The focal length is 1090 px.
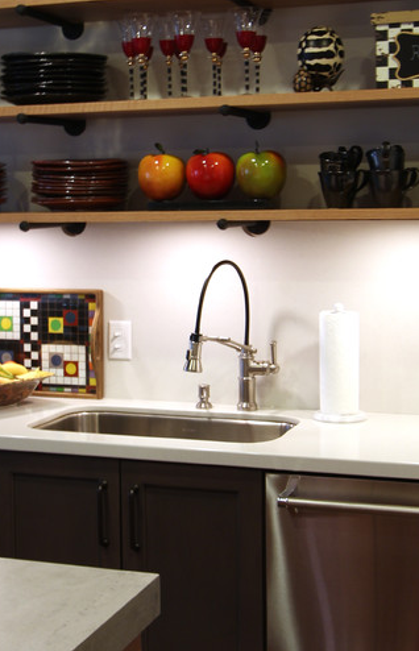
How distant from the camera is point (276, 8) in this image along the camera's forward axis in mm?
3155

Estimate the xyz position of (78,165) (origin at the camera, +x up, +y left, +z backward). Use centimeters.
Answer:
(47, 39, -319)

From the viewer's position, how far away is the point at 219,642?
2.78m

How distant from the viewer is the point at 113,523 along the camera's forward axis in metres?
2.85

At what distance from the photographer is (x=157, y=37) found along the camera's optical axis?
3170 mm

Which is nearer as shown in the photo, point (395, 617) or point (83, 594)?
point (83, 594)

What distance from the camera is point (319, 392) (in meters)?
3.17

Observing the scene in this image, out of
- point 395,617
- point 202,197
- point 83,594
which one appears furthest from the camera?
point 202,197

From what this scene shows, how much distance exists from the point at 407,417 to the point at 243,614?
28.9 inches

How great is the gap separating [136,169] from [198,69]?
0.36 meters

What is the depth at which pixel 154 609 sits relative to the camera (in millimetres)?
1609

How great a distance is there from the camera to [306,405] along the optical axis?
322 centimetres

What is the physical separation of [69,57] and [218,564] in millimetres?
1510

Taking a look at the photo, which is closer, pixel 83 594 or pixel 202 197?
pixel 83 594

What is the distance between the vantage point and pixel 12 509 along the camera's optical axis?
2.93m

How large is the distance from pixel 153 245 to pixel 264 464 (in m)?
0.93

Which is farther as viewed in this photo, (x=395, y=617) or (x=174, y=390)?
(x=174, y=390)

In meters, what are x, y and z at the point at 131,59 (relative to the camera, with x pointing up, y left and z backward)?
(0.77, 0.23, -3.14)

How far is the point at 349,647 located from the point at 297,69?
1.58m

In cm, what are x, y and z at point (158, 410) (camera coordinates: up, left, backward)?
(-25, 15, -325)

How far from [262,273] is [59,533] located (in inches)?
37.3

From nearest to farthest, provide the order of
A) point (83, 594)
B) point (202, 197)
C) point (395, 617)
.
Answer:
point (83, 594), point (395, 617), point (202, 197)

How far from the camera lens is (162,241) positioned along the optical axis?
131 inches
